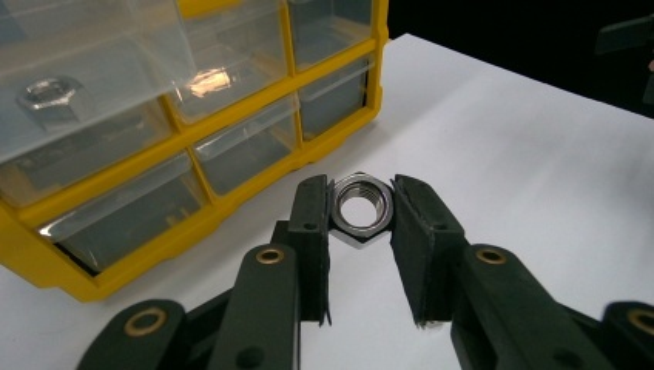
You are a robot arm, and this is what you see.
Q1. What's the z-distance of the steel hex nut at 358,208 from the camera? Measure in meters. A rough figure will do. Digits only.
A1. 0.37

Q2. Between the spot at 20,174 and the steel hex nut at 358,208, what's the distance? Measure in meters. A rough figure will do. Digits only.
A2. 0.28

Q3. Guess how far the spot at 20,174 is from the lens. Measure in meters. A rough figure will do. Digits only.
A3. 0.21

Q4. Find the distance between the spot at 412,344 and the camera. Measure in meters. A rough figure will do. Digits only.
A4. 0.28

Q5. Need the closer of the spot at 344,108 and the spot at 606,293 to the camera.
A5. spot at 606,293

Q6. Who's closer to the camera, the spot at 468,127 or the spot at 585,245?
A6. spot at 585,245

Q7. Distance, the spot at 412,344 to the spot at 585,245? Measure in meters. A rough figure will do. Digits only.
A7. 0.21

